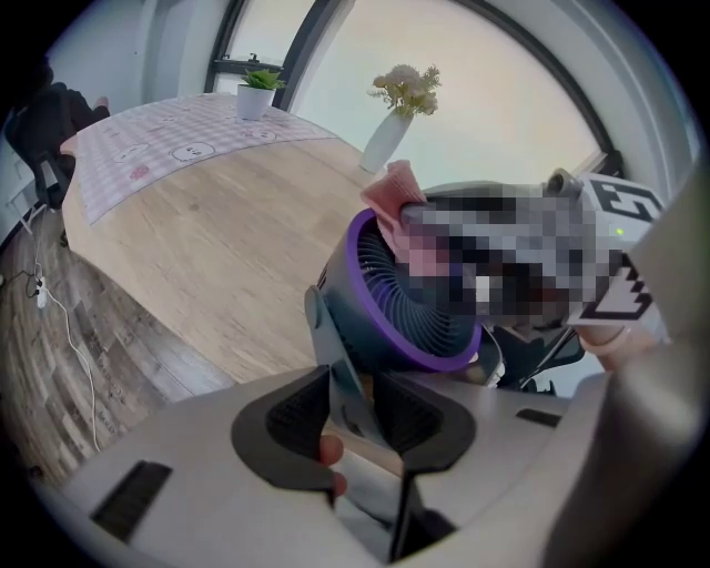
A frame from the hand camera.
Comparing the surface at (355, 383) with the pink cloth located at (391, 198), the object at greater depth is the pink cloth located at (391, 198).
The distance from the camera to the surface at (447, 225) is 0.100 m.
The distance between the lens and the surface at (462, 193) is 0.109 m.
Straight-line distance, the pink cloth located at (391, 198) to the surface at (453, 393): 0.135 m.
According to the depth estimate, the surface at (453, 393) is 0.063 m from the camera.
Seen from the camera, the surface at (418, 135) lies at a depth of 0.674 m.
